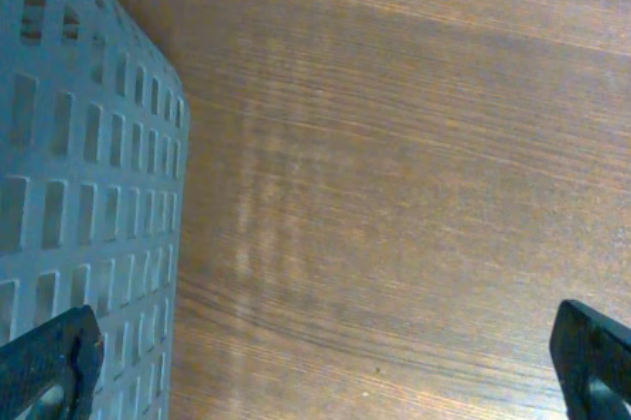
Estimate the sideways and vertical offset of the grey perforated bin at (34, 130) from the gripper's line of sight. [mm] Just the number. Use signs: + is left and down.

(+108, -11)

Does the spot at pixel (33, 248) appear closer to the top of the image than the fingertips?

yes

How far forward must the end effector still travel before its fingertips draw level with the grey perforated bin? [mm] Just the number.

85

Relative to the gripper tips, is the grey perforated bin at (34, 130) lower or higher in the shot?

higher

